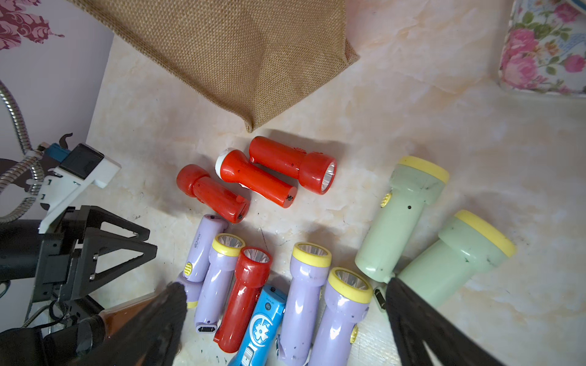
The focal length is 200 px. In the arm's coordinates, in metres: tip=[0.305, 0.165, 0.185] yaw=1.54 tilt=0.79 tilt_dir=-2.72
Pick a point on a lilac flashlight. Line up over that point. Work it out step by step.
Lilac flashlight: pixel (312, 257)
Where the gripper would land: (345, 252)
Gap right in the image ~ -0.029 m
Gap up in the image ~ -0.002 m
Image right, in the arm's axes = (cos(yaw), sin(yaw)) = (cos(1.54), sin(1.54)) = (0.031, 1.000)
Image up, in the arm's axes = (-sin(yaw), cos(yaw)) = (-1.000, 0.031)
Move = gap right * image right + gap up * image up = -0.029 * (0.031, 1.000) + (-0.002) * (-1.000, 0.031) = (0.001, -0.029) m
Target = tip + move = (0.305, 0.165) + (0.001, -0.029) = (0.306, 0.136) m
Length of the move = sqrt(0.001**2 + (-0.029)**2) = 0.029 m
Lined up before the move (within 0.02 m)? 0.029 >= 0.02, so no
